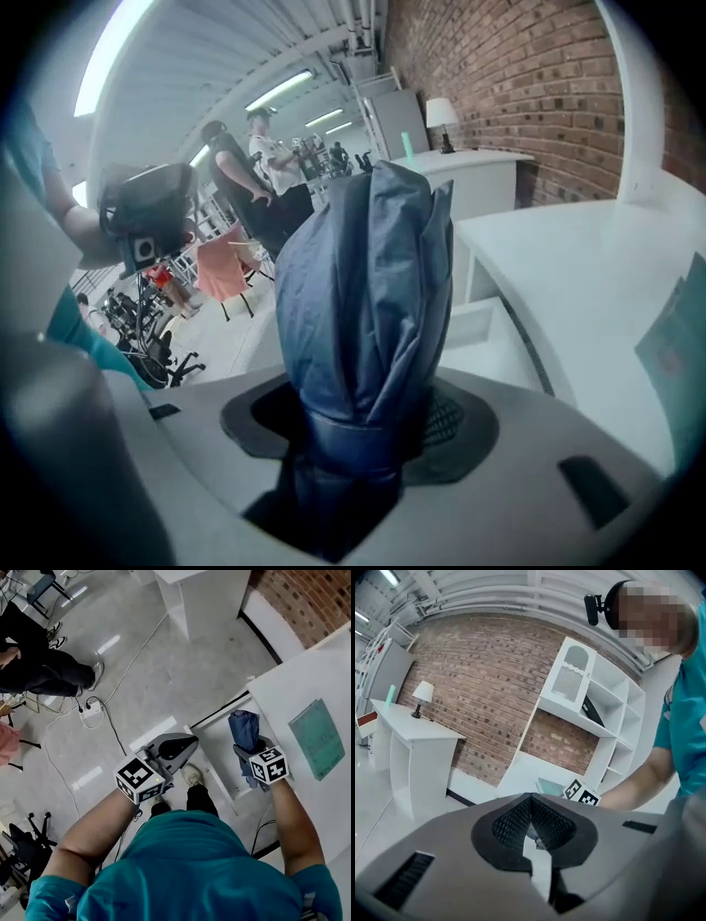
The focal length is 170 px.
How far are pixel [346, 222] and the umbrella near [364, 287] from each other? Round it. Use a full sentence.

A straight line from pixel [346, 222] to the umbrella near [364, 287] would be 3 centimetres long.

How far are pixel [495, 309] and pixel [394, 291] from each other? Round it. Use a full sentence.

A straight line from pixel [495, 309] to pixel [394, 291] would be 23 centimetres long.

How far are pixel [406, 145] and pixel [381, 271] from each other? Round it. Use a full sentence.

A straight line from pixel [406, 145] to pixel [381, 271] would be 162 centimetres long.

How far are pixel [401, 127] and pixel [202, 262] from each other? Round it. Use a full sentence.

A straight line from pixel [401, 127] to pixel [202, 262] would be 242 centimetres long.

which of pixel [346, 222] and pixel [401, 127] does the camera see from farther away
Use a full sentence.

As for pixel [346, 222] and pixel [401, 127], the farther away is pixel [401, 127].

What depth does the camera see the umbrella near [364, 287] at? Round it. Use a full sentence.

As far as I can tell, the umbrella near [364, 287] is 7 centimetres from the camera.

